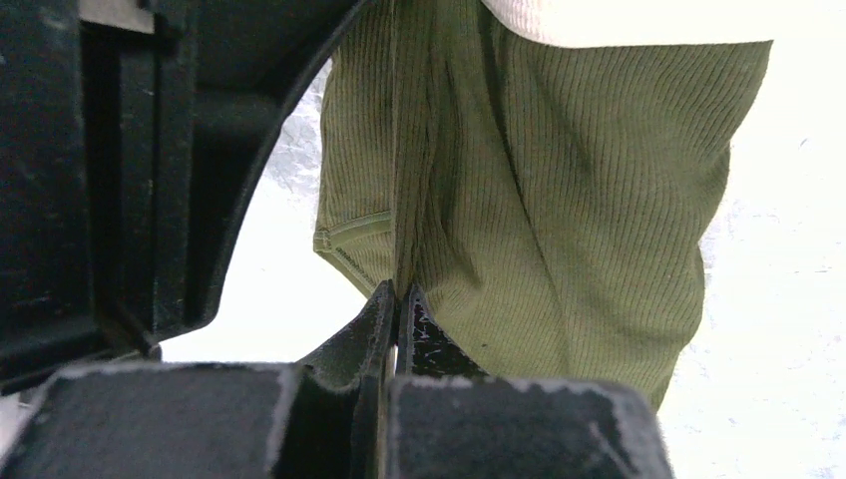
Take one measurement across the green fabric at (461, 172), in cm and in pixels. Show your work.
Physical size ≈ 14.0 cm
Edges: (323, 143), (707, 224)
Apparent size = sqrt((707 - 323)^2 + (224 - 143)^2) = 392 px
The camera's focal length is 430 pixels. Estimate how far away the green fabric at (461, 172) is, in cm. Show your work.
Distance = focal length * physical size / apparent size = 430 * 14.0 / 392 = 15.4 cm
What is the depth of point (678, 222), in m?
0.136
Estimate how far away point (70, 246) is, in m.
0.046
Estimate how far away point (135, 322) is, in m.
0.061
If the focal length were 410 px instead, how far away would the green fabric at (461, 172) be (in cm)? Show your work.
Distance = focal length * physical size / apparent size = 410 * 14.0 / 392 = 14.6 cm
